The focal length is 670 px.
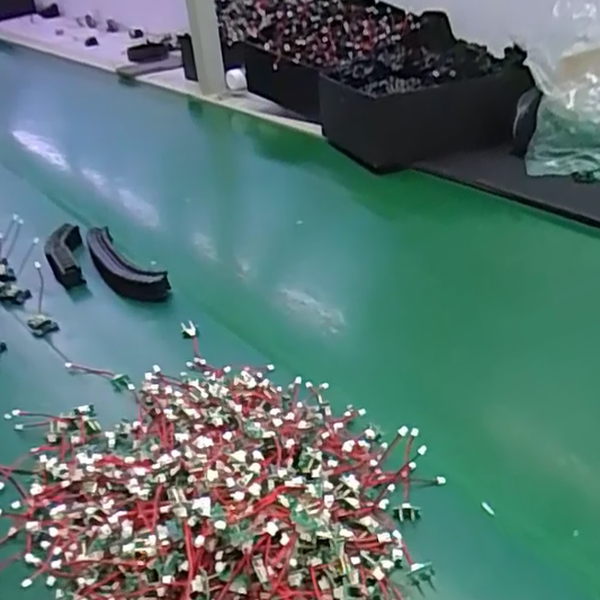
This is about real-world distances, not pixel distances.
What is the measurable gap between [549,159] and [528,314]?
211 mm

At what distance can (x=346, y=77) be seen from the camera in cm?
95.9

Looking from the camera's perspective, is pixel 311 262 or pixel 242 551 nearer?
pixel 242 551

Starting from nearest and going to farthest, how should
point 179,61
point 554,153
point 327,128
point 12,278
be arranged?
point 12,278 → point 554,153 → point 327,128 → point 179,61

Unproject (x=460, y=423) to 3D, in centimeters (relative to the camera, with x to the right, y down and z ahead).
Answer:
(20.9, 16.2, 86.1)

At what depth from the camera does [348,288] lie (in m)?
0.920

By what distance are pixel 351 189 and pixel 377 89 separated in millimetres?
147

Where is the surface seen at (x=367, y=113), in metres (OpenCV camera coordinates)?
(0.089, -0.246, 0.927)

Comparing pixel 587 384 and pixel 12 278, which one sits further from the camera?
pixel 587 384

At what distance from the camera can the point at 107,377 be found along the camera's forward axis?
1.775ft

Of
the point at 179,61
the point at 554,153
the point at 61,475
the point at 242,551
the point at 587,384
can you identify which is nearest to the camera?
the point at 242,551

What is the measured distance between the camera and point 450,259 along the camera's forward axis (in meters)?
0.836

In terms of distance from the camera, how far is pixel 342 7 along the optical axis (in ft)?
3.872

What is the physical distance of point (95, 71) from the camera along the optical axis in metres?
1.739

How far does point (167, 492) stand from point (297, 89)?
33.65 inches

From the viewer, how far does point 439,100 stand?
92.9 cm

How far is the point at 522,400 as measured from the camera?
82.5 cm

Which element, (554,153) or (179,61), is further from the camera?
(179,61)

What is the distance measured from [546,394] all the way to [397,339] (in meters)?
0.197

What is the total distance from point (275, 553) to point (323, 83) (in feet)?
2.646

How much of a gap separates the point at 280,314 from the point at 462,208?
300 mm

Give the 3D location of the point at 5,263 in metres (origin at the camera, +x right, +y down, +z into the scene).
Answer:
(-0.322, -0.038, 0.724)

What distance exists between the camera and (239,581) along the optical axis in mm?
333
